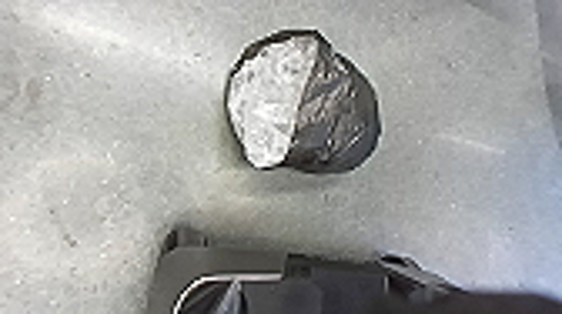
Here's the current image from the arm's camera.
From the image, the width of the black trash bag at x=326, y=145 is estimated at 32.6 cm.
